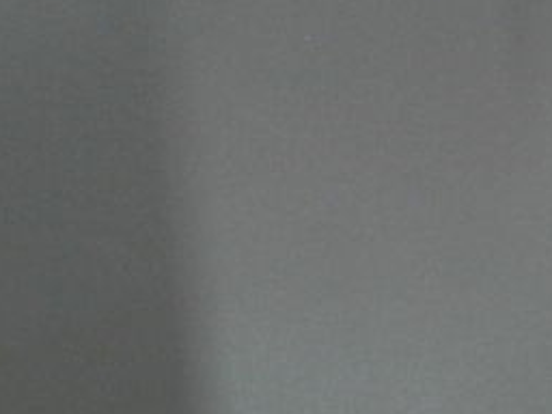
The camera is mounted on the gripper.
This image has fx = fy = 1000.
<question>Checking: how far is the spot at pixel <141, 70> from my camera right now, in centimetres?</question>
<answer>~34.0 cm</answer>
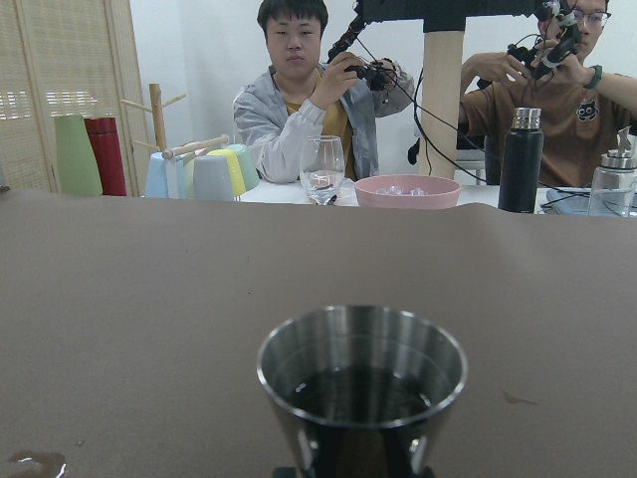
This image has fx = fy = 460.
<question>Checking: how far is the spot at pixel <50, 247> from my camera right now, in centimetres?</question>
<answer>~53.9 cm</answer>
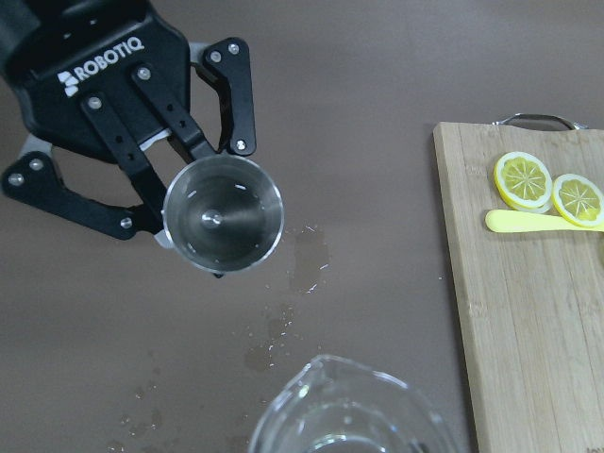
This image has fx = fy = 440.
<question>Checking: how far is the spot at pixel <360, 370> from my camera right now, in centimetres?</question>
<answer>~36.2 cm</answer>
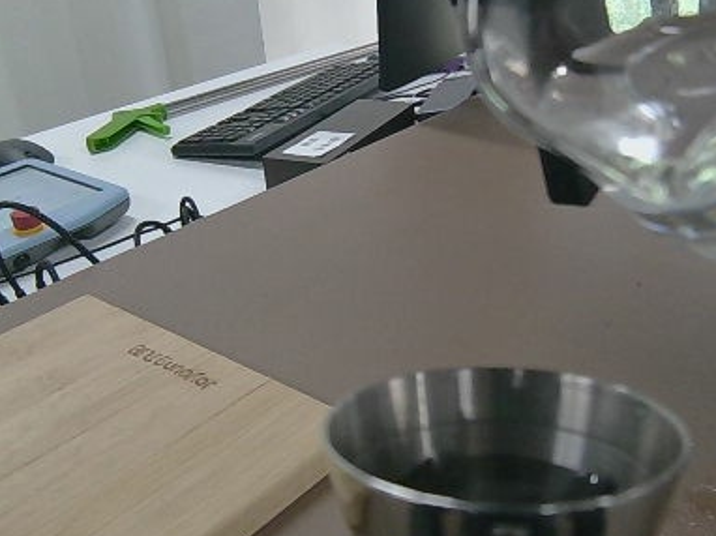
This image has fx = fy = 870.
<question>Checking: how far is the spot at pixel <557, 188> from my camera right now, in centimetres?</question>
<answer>~18.4 cm</answer>
